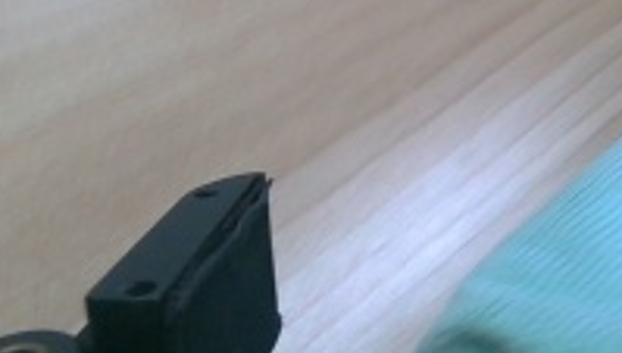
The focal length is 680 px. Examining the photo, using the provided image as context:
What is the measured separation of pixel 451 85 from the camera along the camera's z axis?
186 mm

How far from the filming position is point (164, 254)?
84mm

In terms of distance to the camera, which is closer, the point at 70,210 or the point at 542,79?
the point at 70,210

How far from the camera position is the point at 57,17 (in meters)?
0.197

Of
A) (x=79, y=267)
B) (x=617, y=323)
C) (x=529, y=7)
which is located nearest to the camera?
(x=617, y=323)

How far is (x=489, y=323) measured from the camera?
0.399 feet

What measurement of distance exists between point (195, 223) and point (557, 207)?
86 mm

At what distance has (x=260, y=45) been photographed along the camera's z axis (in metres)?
0.193

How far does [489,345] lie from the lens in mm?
123

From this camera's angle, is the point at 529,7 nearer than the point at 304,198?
No

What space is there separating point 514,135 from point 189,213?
0.110m

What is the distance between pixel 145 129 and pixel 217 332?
0.101 meters

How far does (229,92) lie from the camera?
0.184 meters

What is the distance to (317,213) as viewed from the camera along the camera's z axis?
6.47 inches

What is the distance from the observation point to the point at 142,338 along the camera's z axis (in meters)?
0.075

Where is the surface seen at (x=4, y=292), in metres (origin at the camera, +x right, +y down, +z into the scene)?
(-0.063, 0.025, 0.155)

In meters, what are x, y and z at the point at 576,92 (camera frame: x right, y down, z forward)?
(0.075, -0.024, 0.185)

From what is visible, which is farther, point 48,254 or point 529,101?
point 529,101

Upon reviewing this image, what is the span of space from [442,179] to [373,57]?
0.141 feet

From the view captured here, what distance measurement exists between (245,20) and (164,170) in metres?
0.053

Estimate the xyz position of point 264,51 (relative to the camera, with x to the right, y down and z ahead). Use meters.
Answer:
(-0.011, -0.033, 0.192)

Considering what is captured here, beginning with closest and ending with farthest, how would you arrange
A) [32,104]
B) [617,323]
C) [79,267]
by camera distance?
[617,323], [79,267], [32,104]

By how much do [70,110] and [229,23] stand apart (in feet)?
0.156
